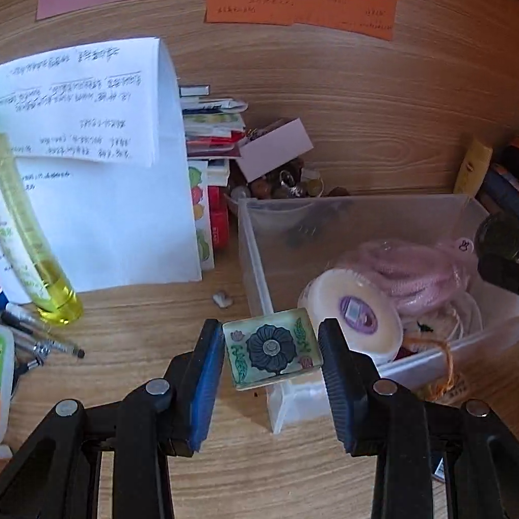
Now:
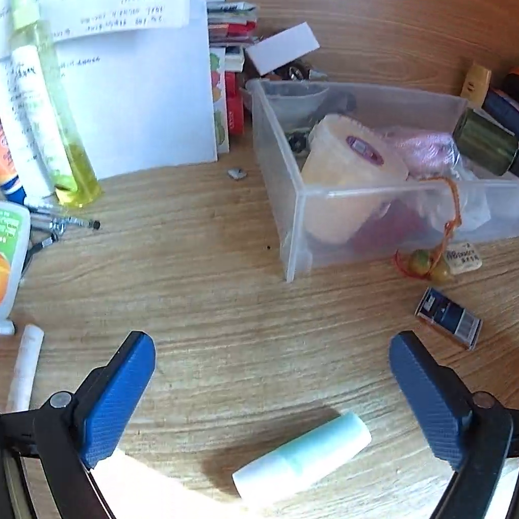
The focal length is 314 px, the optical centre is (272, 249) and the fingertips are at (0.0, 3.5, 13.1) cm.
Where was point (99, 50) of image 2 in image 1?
[66, 167]
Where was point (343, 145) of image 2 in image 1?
[336, 314]
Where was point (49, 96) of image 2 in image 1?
[16, 220]
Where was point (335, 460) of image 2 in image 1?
out of view
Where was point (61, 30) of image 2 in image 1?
[22, 146]
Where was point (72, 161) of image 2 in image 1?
[49, 284]
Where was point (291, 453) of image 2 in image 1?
out of view
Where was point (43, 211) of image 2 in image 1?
[25, 326]
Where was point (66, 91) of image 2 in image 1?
[34, 208]
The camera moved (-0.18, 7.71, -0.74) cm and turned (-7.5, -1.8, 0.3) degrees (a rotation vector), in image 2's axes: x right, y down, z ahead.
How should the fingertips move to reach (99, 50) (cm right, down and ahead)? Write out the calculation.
In image 1: (66, 167)
Lens distortion: too large to triangulate
Depth ~ 18.8 cm
Right of the camera ~ -14.1 cm
Down from the camera ~ -16.1 cm
Offset = (right, down, depth) - fingertips = (-14.1, -16.1, 18.8) - (0.0, 3.5, 13.1) = (-14.1, -19.6, 5.7) cm
Would the fingertips close on that exact spot? no
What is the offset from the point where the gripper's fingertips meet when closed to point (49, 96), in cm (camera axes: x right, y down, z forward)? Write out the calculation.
In image 1: (16, 220)
Lens distortion: too large to triangulate
Depth ~ 16.9 cm
Right of the camera ~ -16.7 cm
Down from the camera ~ -11.4 cm
Offset = (right, down, depth) - fingertips = (-16.7, -11.4, 16.9) - (0.0, 3.5, 13.1) = (-16.7, -14.9, 3.8) cm
Would the fingertips close on that exact spot? no
